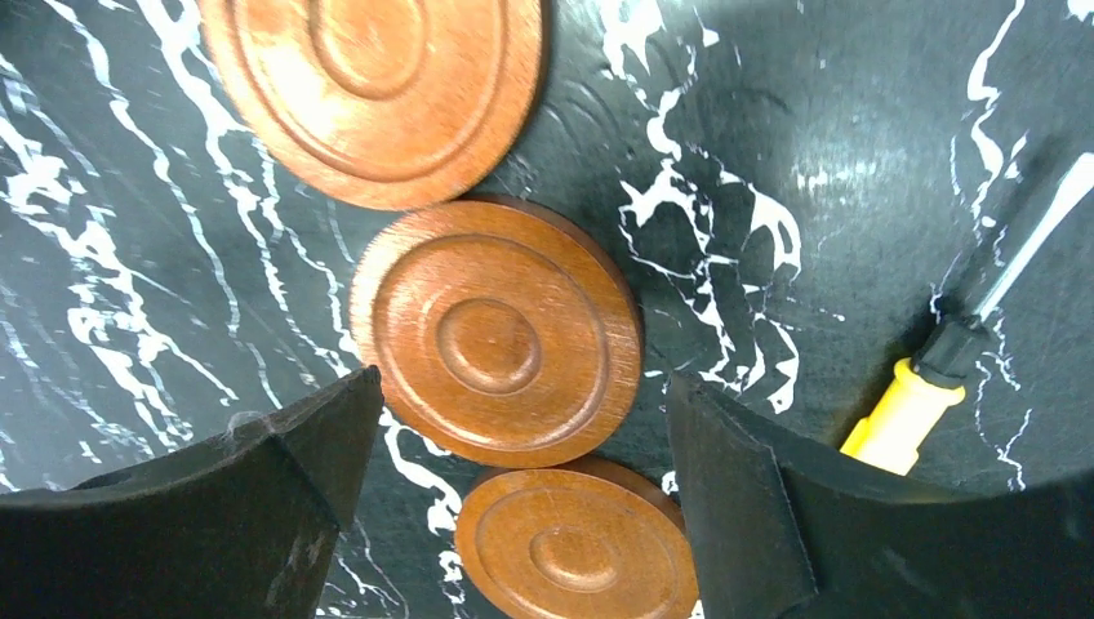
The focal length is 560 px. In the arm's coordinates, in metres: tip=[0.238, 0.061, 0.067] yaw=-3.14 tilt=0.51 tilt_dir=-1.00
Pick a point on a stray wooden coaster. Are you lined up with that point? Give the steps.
Stray wooden coaster: pixel (496, 312)
Where the gripper would land: (561, 309)
Offset right in the picture ≈ -0.025 m
Offset up in the picture ≈ -0.005 m
Picture right, in the arm's axes = (cos(yaw), sin(yaw)) = (cos(-3.14), sin(-3.14)) = (-1.000, -0.002)
Picture up, in the arm's axes = (-sin(yaw), cos(yaw)) = (0.002, -1.000)
Move = offset right * picture right + offset up * picture up = -0.025 * (-1.000, -0.002) + (-0.005) * (0.002, -1.000) = (0.025, 0.005) m
Target = tip + move = (0.238, 0.061) + (0.025, 0.005) = (0.263, 0.066) m
Distance to move = sqrt(0.025^2 + 0.005^2) = 0.025 m
Lined up (within 0.02 m)? 0.025 >= 0.02, so no
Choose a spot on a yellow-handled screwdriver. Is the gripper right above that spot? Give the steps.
Yellow-handled screwdriver: pixel (924, 390)
Where the gripper would land: (561, 309)
Offset right in the picture ≈ 0.111 m
Offset up in the picture ≈ -0.009 m
Picture right, in the arm's axes = (cos(yaw), sin(yaw)) = (cos(-3.14), sin(-3.14)) = (-1.000, -0.002)
Picture up, in the arm's axes = (-sin(yaw), cos(yaw)) = (0.002, -1.000)
Move = offset right * picture right + offset up * picture up = 0.111 * (-1.000, -0.002) + (-0.009) * (0.002, -1.000) = (-0.111, 0.009) m
Target = tip + move = (0.238, 0.061) + (-0.111, 0.009) = (0.127, 0.070) m
Distance to move = sqrt((-0.111)^2 + 0.009^2) = 0.111 m
Lined up (within 0.02 m)? 0.111 >= 0.02, so no
